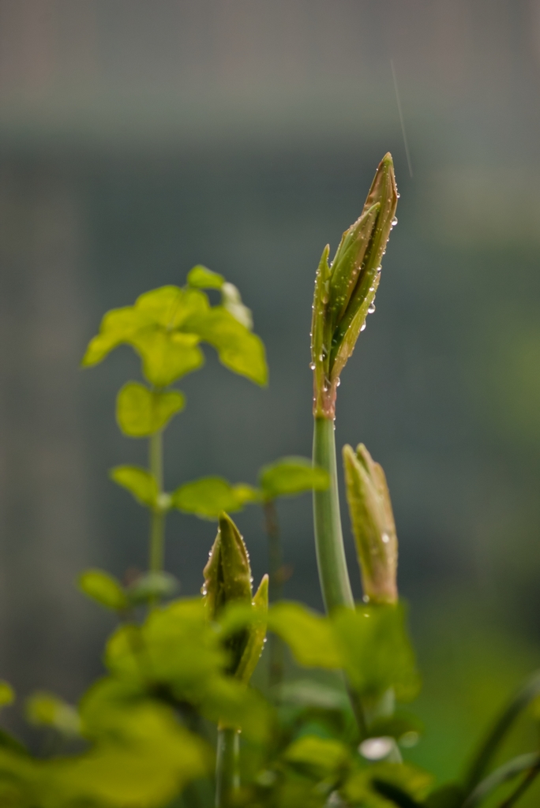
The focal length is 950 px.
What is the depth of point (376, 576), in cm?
32.0
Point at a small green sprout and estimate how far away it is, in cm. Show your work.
Pixel: (349, 288)
Edges: (315, 416), (388, 155)
Size in the image = √((388 - 315)² + (416 - 155)²) = 271 px
Actual size ≈ 9.2 cm
Distance from the camera = focal length · actual size / size in the image = 950 · 9.2 / 271 = 32.3 cm
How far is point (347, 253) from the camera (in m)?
0.32
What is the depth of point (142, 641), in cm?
21.6
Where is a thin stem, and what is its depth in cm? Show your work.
Pixel: (332, 538)
Edges: (317, 417), (361, 737)
Size in the image = √((361 - 317)² + (737 - 417)²) = 323 px
Actual size ≈ 10.4 cm
Distance from the camera = focal length · actual size / size in the image = 950 · 10.4 / 323 = 30.6 cm
